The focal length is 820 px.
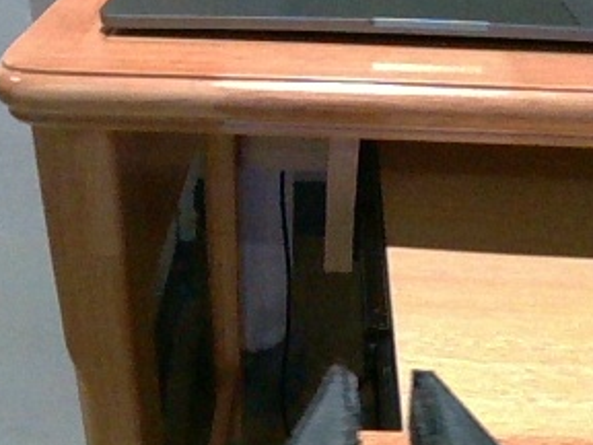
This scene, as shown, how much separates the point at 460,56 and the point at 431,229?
3.20 inches

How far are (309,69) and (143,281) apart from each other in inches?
6.24

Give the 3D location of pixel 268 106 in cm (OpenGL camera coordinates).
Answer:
(-1.1, 4.7, -33.6)

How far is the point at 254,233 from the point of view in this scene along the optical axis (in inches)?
40.06

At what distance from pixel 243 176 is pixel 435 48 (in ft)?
2.01

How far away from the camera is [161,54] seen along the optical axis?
0.36m

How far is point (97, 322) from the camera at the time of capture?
420 mm

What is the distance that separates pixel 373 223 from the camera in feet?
1.27

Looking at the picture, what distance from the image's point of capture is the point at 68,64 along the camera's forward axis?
0.35m

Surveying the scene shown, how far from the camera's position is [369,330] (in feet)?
1.06

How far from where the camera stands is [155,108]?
0.34 meters

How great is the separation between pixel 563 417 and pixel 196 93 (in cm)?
18.7

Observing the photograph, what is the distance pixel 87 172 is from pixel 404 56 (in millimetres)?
151

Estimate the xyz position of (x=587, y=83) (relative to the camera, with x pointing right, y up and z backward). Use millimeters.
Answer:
(122, 58, -342)

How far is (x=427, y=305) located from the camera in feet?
1.11

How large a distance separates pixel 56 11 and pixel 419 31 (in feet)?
0.58

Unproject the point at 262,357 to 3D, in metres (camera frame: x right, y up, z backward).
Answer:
(-0.047, -0.186, -1.136)

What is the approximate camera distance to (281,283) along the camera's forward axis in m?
1.07
